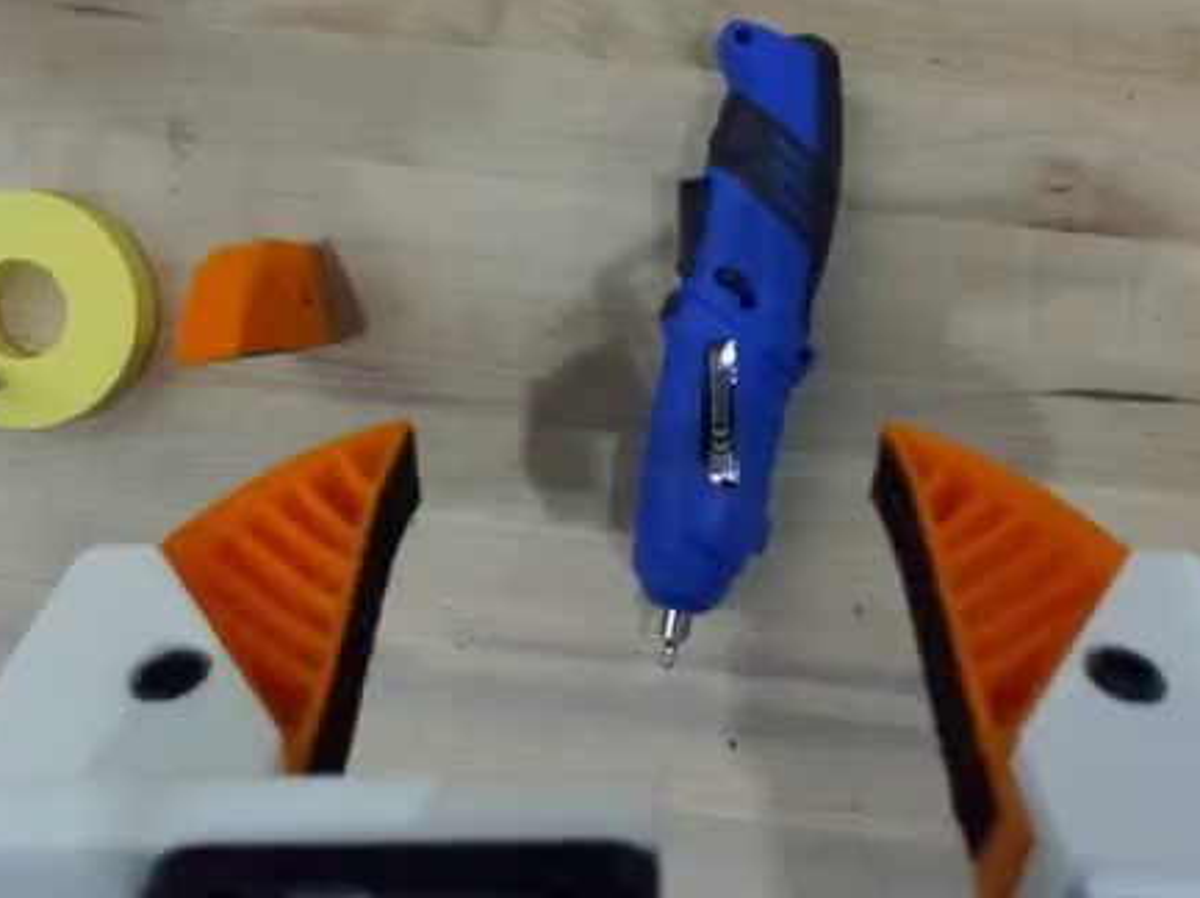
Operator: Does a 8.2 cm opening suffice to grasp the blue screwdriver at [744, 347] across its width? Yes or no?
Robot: Yes.
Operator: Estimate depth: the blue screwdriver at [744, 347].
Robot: 34.7 cm.
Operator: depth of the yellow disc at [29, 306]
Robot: 39.2 cm.
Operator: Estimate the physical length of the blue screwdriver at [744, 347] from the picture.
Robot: 22.1 cm.
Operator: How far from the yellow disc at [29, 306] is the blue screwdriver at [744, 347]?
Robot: 27.5 cm.
